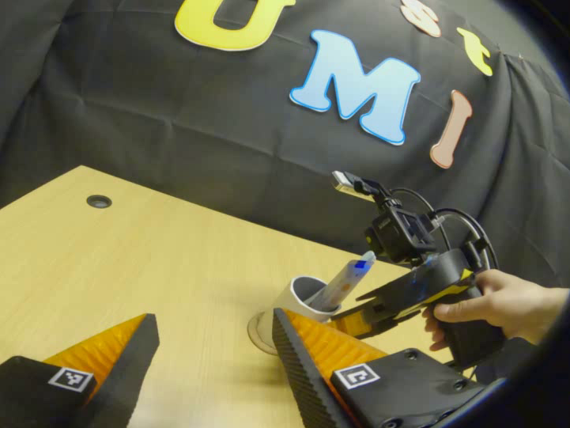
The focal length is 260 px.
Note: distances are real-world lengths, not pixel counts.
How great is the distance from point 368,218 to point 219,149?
25.01 inches

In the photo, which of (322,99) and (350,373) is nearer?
(350,373)

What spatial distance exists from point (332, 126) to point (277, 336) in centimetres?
80.2

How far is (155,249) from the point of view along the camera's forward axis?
47.5cm

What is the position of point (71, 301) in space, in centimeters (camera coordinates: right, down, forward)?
(-29.6, 15.4, 24.9)

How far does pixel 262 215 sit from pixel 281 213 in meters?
0.07

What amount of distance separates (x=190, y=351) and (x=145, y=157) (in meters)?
0.68

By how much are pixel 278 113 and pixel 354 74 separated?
330 mm

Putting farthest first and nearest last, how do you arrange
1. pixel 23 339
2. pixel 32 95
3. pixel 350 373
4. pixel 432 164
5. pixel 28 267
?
pixel 432 164 > pixel 32 95 > pixel 28 267 > pixel 23 339 > pixel 350 373

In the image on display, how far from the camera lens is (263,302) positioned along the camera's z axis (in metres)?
0.48

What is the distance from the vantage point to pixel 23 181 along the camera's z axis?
0.59m

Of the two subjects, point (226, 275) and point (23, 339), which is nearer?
point (23, 339)

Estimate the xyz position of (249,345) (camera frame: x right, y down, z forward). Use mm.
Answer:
(-44, 244, 363)

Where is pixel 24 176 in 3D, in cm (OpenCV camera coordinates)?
(-99.9, -17.1, 58.8)

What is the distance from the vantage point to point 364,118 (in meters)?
0.81

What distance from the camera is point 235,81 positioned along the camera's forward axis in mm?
676

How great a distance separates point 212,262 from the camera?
20.90 inches

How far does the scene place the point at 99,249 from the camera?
38.1cm

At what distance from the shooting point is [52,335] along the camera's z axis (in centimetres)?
18.4

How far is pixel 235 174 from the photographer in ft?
2.63

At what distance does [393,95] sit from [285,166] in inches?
20.68

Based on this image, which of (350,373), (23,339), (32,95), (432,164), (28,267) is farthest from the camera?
(432,164)

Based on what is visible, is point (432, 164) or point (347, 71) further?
point (432, 164)
